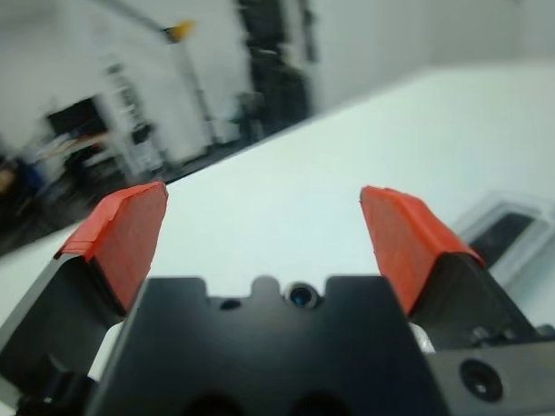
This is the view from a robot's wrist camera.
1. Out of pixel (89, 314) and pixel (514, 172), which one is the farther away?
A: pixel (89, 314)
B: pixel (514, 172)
B
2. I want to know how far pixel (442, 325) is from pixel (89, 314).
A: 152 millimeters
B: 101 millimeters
B
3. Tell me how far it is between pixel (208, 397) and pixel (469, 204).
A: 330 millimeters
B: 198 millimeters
A
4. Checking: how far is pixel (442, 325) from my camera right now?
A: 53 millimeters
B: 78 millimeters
B
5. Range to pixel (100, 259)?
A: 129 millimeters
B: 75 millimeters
B
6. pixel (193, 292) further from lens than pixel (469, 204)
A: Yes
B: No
B
